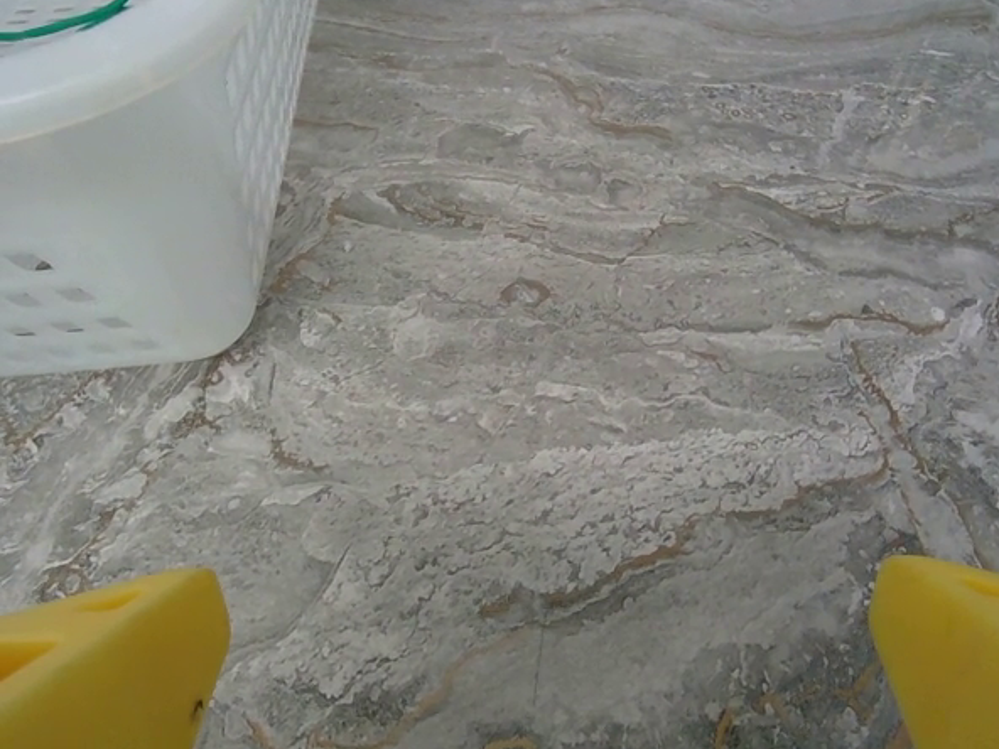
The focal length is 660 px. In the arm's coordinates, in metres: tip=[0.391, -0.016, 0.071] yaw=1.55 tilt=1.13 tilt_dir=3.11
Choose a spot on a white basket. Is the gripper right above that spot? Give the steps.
White basket: at (144, 122)
Spot straight below the gripper: (549, 685)
Error right in the image: about -0.068 m
Error up in the image: about 0.071 m
Image right, in the arm's axes = (cos(yaw), sin(yaw)) = (cos(1.55), sin(1.55)) = (0.021, 1.000)
Image up, in the arm's axes = (-sin(yaw), cos(yaw)) = (-1.000, 0.021)
Move = error right * image right + error up * image up = -0.068 * (0.021, 1.000) + 0.071 * (-1.000, 0.021) = (-0.072, -0.067) m
Goal = tip + move = (0.391, -0.016) + (-0.072, -0.067) = (0.319, -0.083) m
Length of the move = sqrt((-0.072)^2 + (-0.067)^2) = 0.098 m
Lined up (within 0.02 m)? 0.098 >= 0.02, so no
